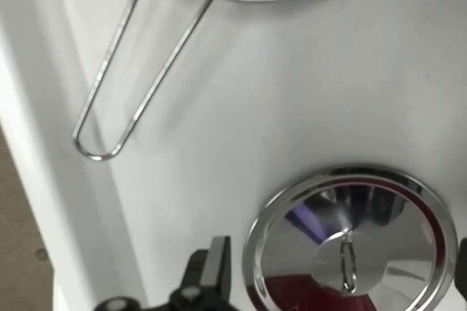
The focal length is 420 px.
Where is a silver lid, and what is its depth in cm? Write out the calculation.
Location: (291, 254)
Edges: (266, 203), (437, 304)
Size in pixels = √((437 − 266)² + (304 − 203)²) = 199 px
Real size ≈ 9.9 cm
Distance from the camera = focal length × real size ÷ size in pixels = 420 × 9.9 ÷ 199 = 20.9 cm
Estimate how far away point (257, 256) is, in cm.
19.8
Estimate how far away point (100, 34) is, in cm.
16.5
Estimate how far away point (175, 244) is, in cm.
20.3
